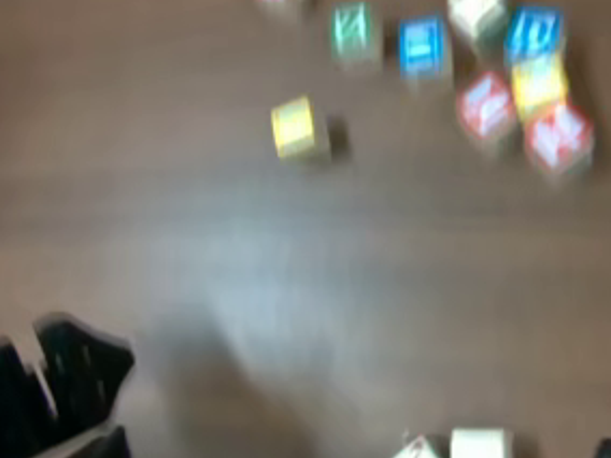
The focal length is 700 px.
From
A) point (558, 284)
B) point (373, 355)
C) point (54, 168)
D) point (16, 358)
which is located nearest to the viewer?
point (16, 358)

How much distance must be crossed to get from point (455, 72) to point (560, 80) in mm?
86

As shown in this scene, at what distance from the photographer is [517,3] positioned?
1.558 feet

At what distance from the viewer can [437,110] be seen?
0.479 meters

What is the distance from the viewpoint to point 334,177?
1.646 ft

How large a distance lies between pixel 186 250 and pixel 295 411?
0.154m

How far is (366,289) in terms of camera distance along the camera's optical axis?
18.39 inches

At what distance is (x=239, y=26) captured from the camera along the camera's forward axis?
0.580 metres

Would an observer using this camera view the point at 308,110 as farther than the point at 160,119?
No

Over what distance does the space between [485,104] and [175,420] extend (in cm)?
30.5

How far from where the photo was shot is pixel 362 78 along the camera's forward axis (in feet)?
1.685

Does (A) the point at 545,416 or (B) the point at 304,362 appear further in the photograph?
(B) the point at 304,362

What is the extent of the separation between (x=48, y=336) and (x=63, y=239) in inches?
8.76

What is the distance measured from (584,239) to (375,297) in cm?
13.8

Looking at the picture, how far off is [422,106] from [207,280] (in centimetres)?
20.2

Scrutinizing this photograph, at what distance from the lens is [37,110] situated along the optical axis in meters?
0.660

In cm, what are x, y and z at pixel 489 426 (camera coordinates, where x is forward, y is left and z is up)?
(40.9, -11.0, -11.7)

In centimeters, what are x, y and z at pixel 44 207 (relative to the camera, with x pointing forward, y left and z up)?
(62.1, 22.4, 1.9)

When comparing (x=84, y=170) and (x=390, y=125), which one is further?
(x=84, y=170)

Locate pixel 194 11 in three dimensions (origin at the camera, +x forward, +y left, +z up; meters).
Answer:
(0.607, 0.094, 0.188)

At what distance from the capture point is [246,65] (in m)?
0.566

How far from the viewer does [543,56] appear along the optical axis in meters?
0.425

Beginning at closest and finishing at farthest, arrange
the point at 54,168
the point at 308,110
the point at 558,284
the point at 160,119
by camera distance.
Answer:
the point at 558,284, the point at 308,110, the point at 160,119, the point at 54,168
